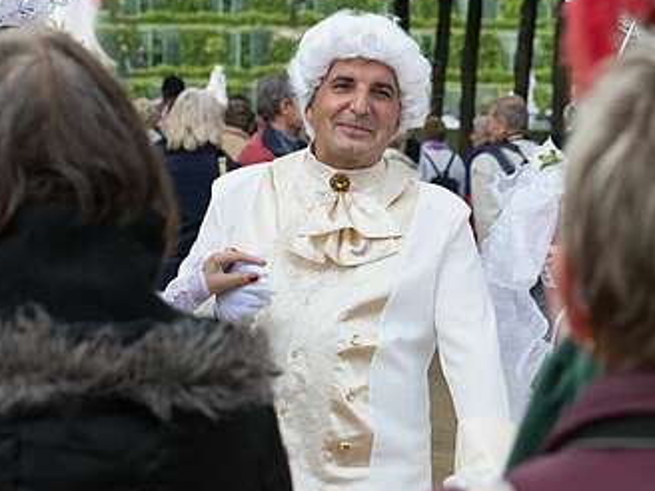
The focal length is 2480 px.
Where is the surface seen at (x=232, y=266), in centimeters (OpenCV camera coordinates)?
(-22, 5, 576)

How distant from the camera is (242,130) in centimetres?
1858

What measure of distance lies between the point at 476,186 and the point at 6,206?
1282 cm

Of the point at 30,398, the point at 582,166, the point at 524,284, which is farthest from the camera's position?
the point at 524,284

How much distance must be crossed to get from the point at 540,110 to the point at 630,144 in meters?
56.0

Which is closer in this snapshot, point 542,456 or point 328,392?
point 542,456

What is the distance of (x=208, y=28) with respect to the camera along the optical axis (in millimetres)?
71368

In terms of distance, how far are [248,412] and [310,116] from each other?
2.85 m

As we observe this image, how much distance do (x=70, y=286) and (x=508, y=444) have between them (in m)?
0.69

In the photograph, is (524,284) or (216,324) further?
(524,284)

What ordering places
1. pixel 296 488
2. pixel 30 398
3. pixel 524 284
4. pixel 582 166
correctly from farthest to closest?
1. pixel 524 284
2. pixel 296 488
3. pixel 30 398
4. pixel 582 166

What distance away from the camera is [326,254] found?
19.6 ft

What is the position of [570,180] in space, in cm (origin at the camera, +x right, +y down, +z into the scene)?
(23, -6, 237)

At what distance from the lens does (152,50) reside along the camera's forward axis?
70.7 m

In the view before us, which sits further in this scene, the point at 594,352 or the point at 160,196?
the point at 160,196

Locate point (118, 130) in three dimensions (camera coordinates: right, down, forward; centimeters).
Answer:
(-29, -16, 339)

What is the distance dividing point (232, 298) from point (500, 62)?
63.4 meters

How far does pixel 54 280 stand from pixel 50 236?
6cm

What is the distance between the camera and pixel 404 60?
629 centimetres

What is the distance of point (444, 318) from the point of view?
5.86m

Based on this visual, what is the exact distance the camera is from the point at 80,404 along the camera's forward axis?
3.31 m

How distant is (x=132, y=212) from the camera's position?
11.1ft

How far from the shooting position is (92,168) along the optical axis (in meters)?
3.35
